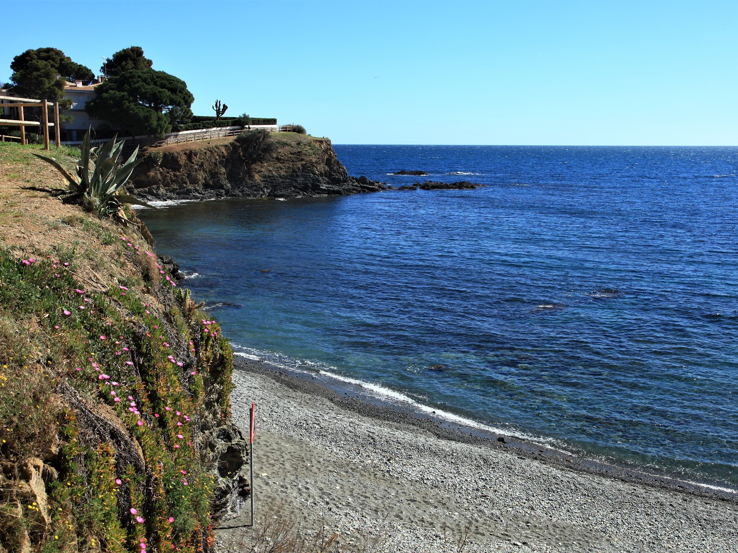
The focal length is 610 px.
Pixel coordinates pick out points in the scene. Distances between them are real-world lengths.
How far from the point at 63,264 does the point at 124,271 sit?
1.60 meters

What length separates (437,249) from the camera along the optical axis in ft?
150

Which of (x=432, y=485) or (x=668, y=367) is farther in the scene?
(x=668, y=367)

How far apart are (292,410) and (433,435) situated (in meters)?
4.35

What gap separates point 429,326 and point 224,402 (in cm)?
1655

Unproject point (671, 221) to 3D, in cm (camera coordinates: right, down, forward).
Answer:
(3026, -549, 6036)

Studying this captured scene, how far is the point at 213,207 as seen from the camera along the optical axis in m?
63.8

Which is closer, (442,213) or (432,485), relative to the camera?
(432,485)

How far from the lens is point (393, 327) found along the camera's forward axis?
2717 cm

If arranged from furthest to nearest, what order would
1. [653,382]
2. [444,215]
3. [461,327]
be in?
1. [444,215]
2. [461,327]
3. [653,382]

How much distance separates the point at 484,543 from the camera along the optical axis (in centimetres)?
1242

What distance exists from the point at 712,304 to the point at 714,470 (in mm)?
16770

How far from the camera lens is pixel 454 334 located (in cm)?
2640

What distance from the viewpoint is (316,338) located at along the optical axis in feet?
85.0

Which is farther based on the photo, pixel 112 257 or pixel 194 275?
pixel 194 275

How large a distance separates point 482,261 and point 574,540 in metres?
29.0

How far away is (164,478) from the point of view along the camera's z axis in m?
7.97

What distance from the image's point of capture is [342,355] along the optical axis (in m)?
24.0

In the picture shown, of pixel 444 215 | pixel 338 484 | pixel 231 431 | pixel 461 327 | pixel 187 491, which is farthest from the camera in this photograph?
pixel 444 215

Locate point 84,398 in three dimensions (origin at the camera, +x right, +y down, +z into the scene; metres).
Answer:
(-3.43, 1.48, 7.47)

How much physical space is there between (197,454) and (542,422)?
40.0 ft

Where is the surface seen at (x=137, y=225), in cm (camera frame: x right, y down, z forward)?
(-539, -120, 1441)

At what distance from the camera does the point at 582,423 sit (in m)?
18.7
